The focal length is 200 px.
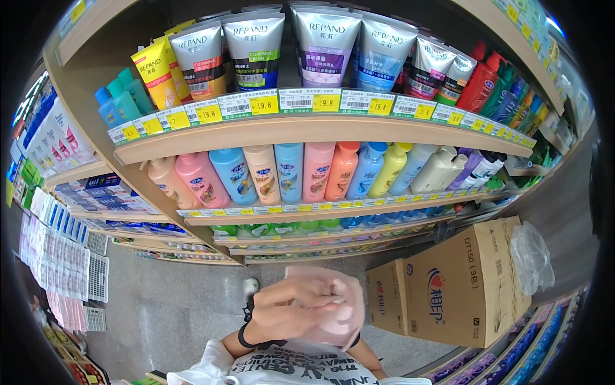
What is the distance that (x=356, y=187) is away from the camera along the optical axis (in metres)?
0.495

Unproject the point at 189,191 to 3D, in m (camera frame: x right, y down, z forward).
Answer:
(-0.307, 0.004, 0.452)

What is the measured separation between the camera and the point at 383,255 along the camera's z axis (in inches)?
54.98

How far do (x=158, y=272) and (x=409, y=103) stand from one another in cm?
187.9

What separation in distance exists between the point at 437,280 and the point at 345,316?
65.7 cm

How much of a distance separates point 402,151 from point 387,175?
79 millimetres

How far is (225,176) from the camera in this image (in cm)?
41.4

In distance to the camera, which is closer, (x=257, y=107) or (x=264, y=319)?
(x=264, y=319)

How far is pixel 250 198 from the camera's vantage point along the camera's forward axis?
20.50 inches

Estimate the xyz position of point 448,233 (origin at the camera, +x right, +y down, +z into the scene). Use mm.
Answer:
(922, 280, 1005)

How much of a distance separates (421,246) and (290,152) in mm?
1476

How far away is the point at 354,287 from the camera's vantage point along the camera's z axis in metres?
0.198

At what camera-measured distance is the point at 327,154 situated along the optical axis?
373mm

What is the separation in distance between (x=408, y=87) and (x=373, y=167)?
0.691 feet

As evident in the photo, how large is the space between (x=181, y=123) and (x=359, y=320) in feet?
1.180

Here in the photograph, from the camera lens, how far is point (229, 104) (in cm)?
22.6

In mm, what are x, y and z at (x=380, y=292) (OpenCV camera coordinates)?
(467, 643, 1051)

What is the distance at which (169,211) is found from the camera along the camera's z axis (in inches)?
18.80

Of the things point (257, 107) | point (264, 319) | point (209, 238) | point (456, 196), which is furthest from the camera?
point (209, 238)

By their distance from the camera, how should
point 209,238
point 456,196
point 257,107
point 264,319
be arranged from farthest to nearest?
point 209,238
point 456,196
point 257,107
point 264,319

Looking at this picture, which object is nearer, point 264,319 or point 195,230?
point 264,319

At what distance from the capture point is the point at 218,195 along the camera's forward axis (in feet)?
1.550

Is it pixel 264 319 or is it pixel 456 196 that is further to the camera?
pixel 456 196
